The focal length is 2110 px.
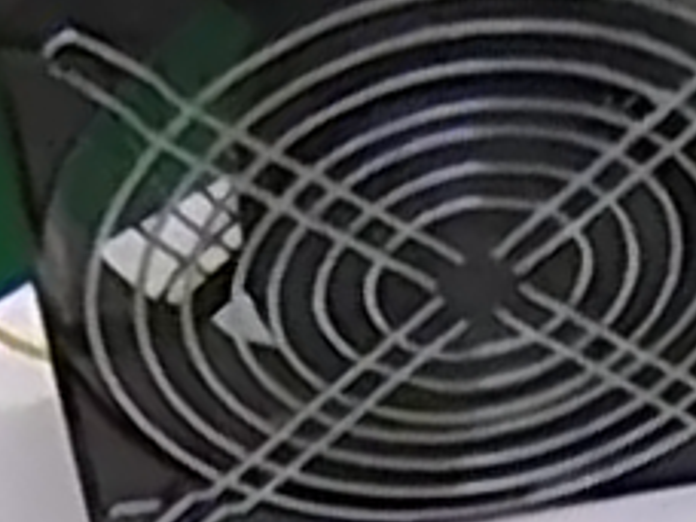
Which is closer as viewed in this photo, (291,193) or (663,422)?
(291,193)

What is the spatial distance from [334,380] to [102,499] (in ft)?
0.179

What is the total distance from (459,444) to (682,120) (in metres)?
0.086

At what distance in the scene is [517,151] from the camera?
14.15 inches

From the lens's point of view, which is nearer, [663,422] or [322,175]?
[322,175]

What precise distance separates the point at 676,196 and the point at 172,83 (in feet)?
0.302

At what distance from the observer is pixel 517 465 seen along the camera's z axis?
0.414m

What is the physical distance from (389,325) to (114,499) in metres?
0.068

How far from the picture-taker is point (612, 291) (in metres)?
0.384

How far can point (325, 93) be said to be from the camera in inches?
13.56

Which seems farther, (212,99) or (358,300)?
(358,300)

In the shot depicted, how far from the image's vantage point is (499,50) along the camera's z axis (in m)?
0.344

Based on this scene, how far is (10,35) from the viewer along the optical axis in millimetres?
331

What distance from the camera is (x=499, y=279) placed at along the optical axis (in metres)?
0.380

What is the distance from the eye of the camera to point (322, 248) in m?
0.368

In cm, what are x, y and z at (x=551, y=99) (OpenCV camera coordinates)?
(3.4, -2.7, 35.1)

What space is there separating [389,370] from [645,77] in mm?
78

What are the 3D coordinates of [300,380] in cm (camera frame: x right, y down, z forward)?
(-0.8, 2.2, 39.1)

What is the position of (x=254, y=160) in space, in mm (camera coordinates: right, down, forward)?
(-15, -16, 347)

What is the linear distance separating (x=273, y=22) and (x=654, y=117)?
6.7cm

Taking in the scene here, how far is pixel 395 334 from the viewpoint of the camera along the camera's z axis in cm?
38.6
